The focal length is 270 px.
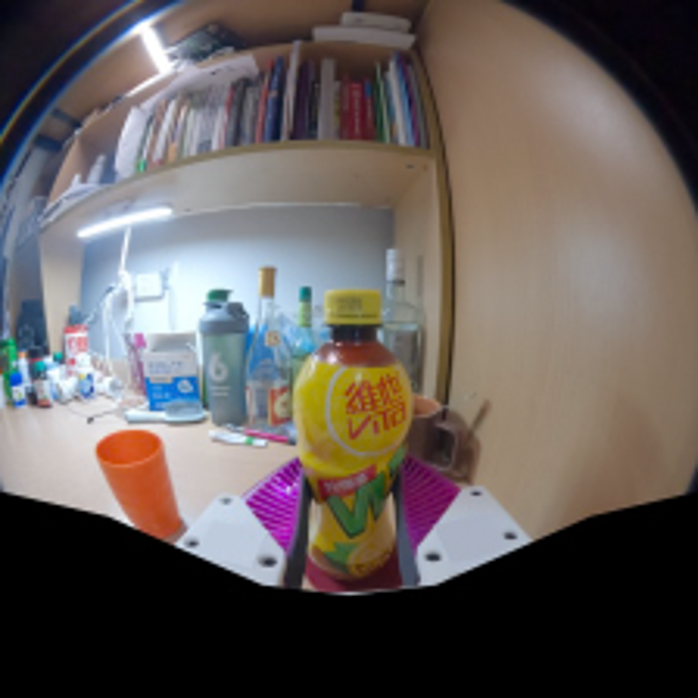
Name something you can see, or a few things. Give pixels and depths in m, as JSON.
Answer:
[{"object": "orange cup", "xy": [138, 478], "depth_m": 0.145}, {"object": "bottle", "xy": [356, 437], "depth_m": 0.103}]

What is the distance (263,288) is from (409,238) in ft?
0.977

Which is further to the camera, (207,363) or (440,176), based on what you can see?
(207,363)

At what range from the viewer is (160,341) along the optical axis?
474 millimetres

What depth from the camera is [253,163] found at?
35.3 centimetres

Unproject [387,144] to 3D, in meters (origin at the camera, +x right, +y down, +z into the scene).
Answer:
(0.057, -0.312, 0.330)

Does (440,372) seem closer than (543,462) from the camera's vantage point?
No

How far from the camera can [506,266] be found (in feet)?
0.808

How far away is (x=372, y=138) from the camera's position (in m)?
0.373

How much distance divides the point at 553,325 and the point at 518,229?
0.105 metres

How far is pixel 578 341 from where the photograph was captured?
0.503 feet

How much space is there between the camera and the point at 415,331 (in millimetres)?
434

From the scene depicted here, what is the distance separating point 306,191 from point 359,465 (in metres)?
0.554

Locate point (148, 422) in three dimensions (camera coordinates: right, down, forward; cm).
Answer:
(-39.4, 14.5, 40.3)

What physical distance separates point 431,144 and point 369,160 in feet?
0.354

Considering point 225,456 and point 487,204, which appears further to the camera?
point 225,456

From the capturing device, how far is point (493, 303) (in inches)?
10.82

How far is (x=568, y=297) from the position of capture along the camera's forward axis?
0.162 m
